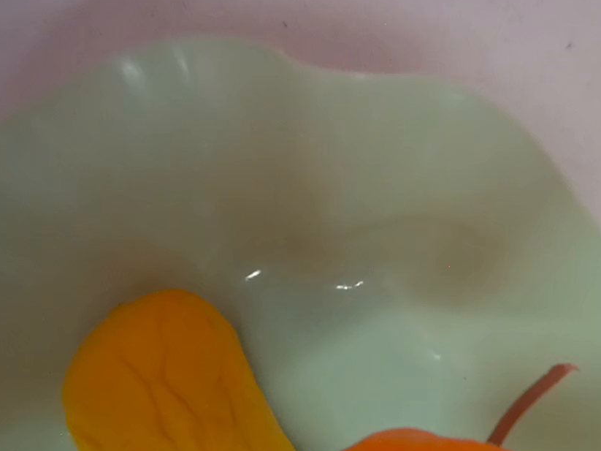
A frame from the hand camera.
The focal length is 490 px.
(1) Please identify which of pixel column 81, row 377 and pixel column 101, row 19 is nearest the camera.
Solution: Pixel column 81, row 377, by the look of it.
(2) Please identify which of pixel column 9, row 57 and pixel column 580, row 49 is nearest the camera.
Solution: Pixel column 580, row 49, by the look of it.
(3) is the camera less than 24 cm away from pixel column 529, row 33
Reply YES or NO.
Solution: YES
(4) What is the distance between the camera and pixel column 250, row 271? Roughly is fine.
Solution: Roughly 18 cm.
